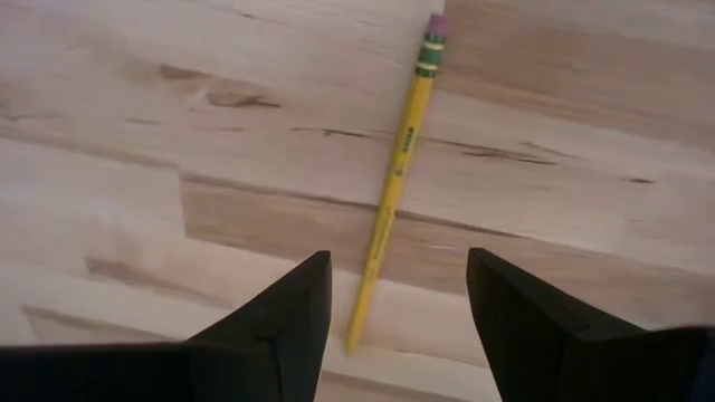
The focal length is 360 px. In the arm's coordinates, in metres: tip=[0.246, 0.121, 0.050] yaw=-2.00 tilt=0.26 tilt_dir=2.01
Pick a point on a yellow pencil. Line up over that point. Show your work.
Yellow pencil: pixel (393, 184)
Where the gripper would land: (411, 175)
Error right in the picture ≈ -0.007 m
Error up in the picture ≈ -0.004 m
Picture right, in the arm's axes = (cos(yaw), sin(yaw)) = (cos(-2.00), sin(-2.00)) = (-0.416, -0.909)
Picture up, in the arm's axes = (-sin(yaw), cos(yaw)) = (0.909, -0.416)
Move = error right × picture right + error up × picture up = -0.007 × (-0.416, -0.909) + (-0.004) × (0.909, -0.416) = (-0.001, 0.008) m
Target = tip + move = (0.246, 0.121) + (-0.001, 0.008) = (0.245, 0.129) m
Length of the move = √((-0.001)² + 0.008²) = 0.008 m
Already lined up (within 0.02 m)? 0.008 < 0.02, so yes
